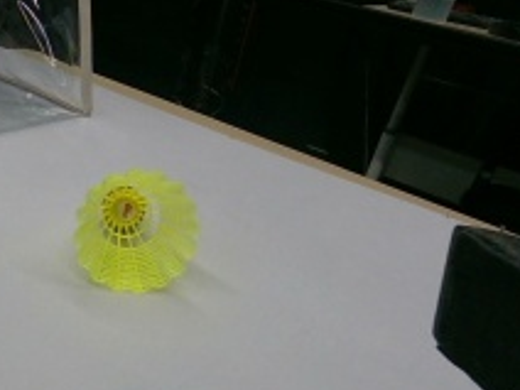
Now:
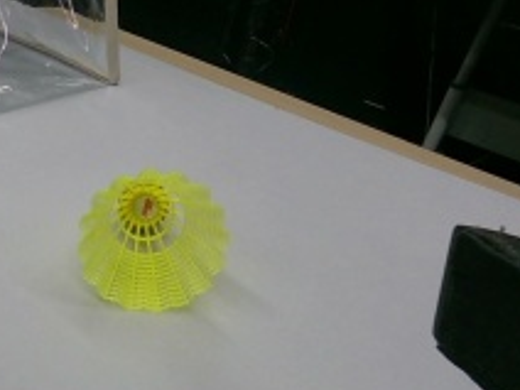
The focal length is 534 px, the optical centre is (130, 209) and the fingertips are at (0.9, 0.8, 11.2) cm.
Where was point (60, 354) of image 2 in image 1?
[60, 324]
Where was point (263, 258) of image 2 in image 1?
[228, 254]
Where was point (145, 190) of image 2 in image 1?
[126, 195]
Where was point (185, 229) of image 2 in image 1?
[160, 226]
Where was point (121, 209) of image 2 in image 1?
[105, 211]
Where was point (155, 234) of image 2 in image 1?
[134, 232]
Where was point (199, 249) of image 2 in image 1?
[174, 240]
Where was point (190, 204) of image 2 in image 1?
[165, 203]
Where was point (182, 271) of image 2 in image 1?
[159, 260]
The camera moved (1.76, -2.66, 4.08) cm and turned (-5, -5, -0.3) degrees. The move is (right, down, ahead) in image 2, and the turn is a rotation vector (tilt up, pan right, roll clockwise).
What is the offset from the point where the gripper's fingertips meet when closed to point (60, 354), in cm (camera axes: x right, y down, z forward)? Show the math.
In image 1: (60, 324)
Lens distortion: small
With the camera's turn undone = (60, 324) rotated by (5, 5, 0.3) degrees = (107, 275)
Disparity in y = 275 − 354 = -79 px
Pixels from centre = 275 − 209 = 66 px
Depth = (focal length × move down − pixels from centre × move ahead) ÷ disparity = (534 × (-2.66) − 66 × 4.08) ÷ (-79) = (-1420.44 − 269.28) ÷ (-79) = -1689.72 ÷ (-79) = 21.4 cm
Right of the camera = (x − centre x) × depth ÷ focal length = (60 − 130) × 21.4 ÷ 534 = -2.8 cm
Down from the camera = (y − centre y) × depth ÷ focal length = (354 − 209) × 21.4 ÷ 534 = 5.8 cm
From the fingertips = (right, down, depth) − fingertips = (-2.8, 5.8, 21.4) − (0.9, 0.8, 11.2) = (-3.7, 5.0, 10.2) cm
If I closed now, would that point be between the fingertips? no
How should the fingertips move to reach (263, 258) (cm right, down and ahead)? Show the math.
In image 1: (228, 254)
Lens distortion: small
With the camera's turn undone = (228, 254) rotated by (5, 5, 0.3) degrees = (277, 208)
Disparity in y = 208 − 258 = -50 px
Pixels from centre = 208 − 209 = -1 px
Depth = (focal length × move down − pixels from centre × move ahead) ÷ disparity = (534 × (-2.66) − (-1) × 4.08) ÷ (-50) = (-1420.44 − (-4.08)) ÷ (-50) = -1416.36 ÷ (-50) = 28.3 cm
Right of the camera = (x − centre x) × depth ÷ focal length = (263 − 130) × 28.3 ÷ 534 = 7.0 cm
Down from the camera = (y − centre y) × depth ÷ focal length = (258 − 209) × 28.3 ÷ 534 = 2.6 cm
From the fingertips = (right, down, depth) − fingertips = (7.0, 2.6, 28.3) − (0.9, 0.8, 11.2) = (6.1, 1.8, 17.1) cm
If I closed now, would that point be between the fingertips? no
